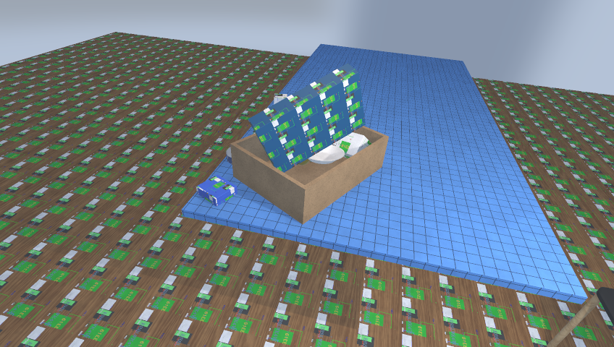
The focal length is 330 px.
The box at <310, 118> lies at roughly 33.9 inches from the camera.
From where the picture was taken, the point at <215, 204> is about 36.0 inches away.
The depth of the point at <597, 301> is 53.8 inches.
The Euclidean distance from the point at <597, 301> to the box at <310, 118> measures 57.9 inches.
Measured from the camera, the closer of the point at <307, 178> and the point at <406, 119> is the point at <307, 178>.
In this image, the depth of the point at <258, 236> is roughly 82.6 inches.
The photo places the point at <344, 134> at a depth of 38.2 inches.
